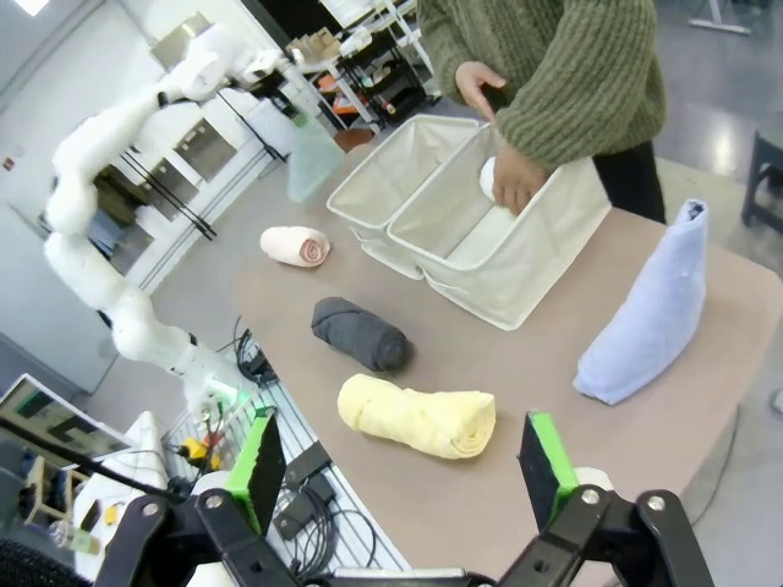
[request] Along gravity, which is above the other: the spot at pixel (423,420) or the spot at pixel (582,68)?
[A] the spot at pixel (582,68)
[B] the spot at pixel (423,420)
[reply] A
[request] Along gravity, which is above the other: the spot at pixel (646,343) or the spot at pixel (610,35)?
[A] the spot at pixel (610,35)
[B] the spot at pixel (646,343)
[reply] A
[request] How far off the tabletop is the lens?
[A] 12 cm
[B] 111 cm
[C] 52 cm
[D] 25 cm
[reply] C
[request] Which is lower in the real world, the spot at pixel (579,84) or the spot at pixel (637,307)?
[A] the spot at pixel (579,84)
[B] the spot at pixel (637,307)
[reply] B
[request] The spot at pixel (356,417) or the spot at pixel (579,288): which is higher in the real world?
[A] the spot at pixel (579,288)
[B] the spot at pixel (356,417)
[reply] B
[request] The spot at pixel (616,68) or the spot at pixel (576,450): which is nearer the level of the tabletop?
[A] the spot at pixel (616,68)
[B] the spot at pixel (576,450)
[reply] B
